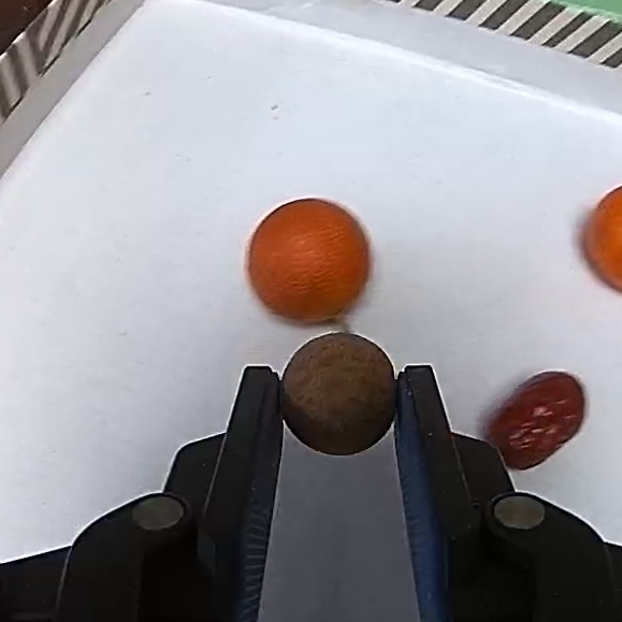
The real-world width of the small brown round fruit at x=338, y=394 is close to two centimetres.
The estimated distance from the white tray at x=111, y=113 to the red date at x=535, y=419 is sixteen centimetres.
The camera sees the red date at x=535, y=419 at a depth of fifteen centimetres.
